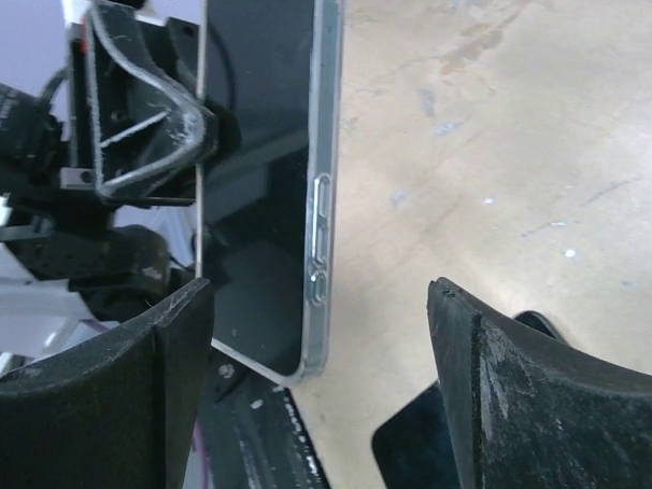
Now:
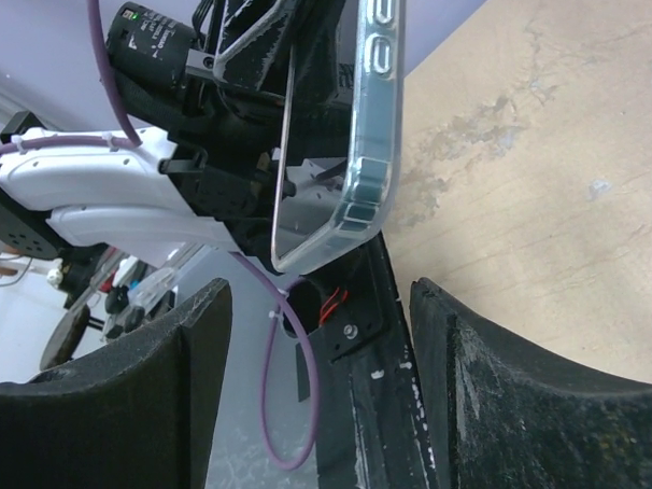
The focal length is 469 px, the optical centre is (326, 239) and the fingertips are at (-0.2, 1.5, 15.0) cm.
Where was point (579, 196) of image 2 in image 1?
[385, 208]
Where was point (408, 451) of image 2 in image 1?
[292, 466]
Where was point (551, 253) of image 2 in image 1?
[372, 260]
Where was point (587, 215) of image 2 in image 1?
[393, 223]
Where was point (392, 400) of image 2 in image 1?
[272, 424]
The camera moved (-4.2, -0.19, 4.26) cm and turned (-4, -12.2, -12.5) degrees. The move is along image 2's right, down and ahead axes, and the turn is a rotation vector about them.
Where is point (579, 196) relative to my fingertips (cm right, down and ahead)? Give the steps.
Match in image 1: (385, 208)
Lens distortion: small
With the camera's turn undone = (385, 208) rotated by (4, 12.2, 12.5) degrees = (500, 198)
Parallax in x = 500 − 579 = -79 px
Pixels from centre = 500 − 326 = 174 px
Depth = (focal length × move right − pixels from centre × move ahead) / parallax = (469 × (-4.2) − 174 × 4.26) / (-79) = (-1969.8 − 741.24) / (-79) = -2711.04 / (-79) = 34.3 cm
Right of the camera ≈ 18.7 cm
Down from the camera ≈ -3.2 cm
Offset = (right, down, depth) − fingertips = (18.7, -3.2, 34.3) − (-0.2, 1.5, 15.0) = (18.9, -4.7, 19.3) cm
Would the fingertips close on that exact spot? no
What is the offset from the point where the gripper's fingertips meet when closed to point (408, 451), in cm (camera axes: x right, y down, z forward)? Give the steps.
Match in image 1: (292, 466)
Lens distortion: small
With the camera's turn undone = (292, 466) rotated by (4, 12.2, 12.5) degrees = (348, 425)
Parallax in x = 348 − 408 = -60 px
Pixels from centre = 348 − 326 = 22 px
Depth = (focal length × move right − pixels from centre × move ahead) / parallax = (469 × (-4.2) − 22 × 4.26) / (-60) = (-1969.8 − 93.72) / (-60) = -2063.52 / (-60) = 34.4 cm
Right of the camera = (x − centre x) × depth / focal length = (408 − 326) × 34.4 / 469 = 6.0 cm
Down from the camera = (y − centre y) × depth / focal length = (451 − 239) × 34.4 / 469 = 15.5 cm
Offset = (right, down, depth) − fingertips = (6.0, 15.5, 34.4) − (-0.2, 1.5, 15.0) = (6.2, 14.0, 19.4) cm
Would the fingertips close on that exact spot? no
